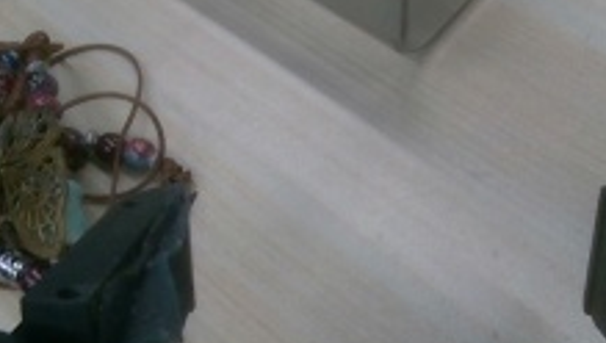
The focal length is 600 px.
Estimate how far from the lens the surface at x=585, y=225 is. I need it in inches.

5.2 in or so.

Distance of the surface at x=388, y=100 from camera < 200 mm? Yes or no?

Yes.

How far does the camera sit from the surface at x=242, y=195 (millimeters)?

Somewhere near 146 mm.

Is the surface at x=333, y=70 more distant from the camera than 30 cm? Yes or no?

No.

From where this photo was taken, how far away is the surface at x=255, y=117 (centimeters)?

It's about 15.5 cm away.

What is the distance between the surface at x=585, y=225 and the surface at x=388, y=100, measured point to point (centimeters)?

5.5 cm

